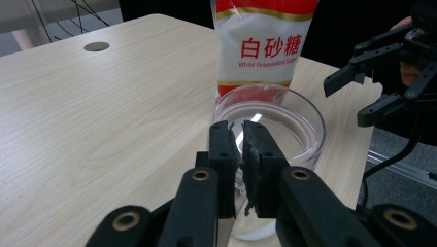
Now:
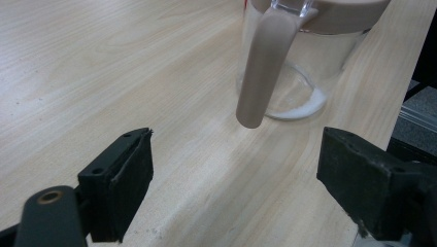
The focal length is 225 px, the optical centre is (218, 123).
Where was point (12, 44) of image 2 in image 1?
[0, 166]
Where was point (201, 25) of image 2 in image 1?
[177, 129]
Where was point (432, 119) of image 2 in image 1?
[409, 168]
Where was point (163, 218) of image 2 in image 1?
out of view
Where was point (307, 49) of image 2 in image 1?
hidden
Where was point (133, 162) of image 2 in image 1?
on the gripper
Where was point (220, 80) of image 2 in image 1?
hidden
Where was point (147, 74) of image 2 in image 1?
[125, 192]
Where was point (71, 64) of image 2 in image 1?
[54, 185]
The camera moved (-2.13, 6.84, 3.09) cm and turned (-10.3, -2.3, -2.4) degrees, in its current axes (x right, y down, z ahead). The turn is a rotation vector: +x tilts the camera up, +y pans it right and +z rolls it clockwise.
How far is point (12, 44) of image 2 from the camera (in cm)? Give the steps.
Same point in image 1: (0, 166)
Lens distortion: small
Corrected for the turn = (0, 166) rotated by (10.3, 2.3, 2.4) degrees = (19, 116)
Parallax in y = 116 - 44 = 72 px
Pixels from centre = 116 - 123 = -7 px
Depth = (focal length · move down - pixels from centre · move ahead) / parallax = (225 · 6.84 - (-7) · 3.09) / 72 = (1539 - (-21.63)) / 72 = 1560.63 / 72 = 21.7 cm
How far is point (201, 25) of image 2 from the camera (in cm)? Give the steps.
Same point in image 1: (177, 129)
Lens distortion: small
Corrected for the turn = (177, 129) rotated by (10.3, 2.3, 2.4) degrees = (186, 87)
Parallax in y = 87 - 25 = 62 px
Pixels from centre = 87 - 123 = -36 px
Depth = (focal length · move down - pixels from centre · move ahead) / parallax = (225 · 6.84 - (-36) · 3.09) / 62 = (1539 - (-111.24)) / 62 = 1650.24 / 62 = 26.6 cm
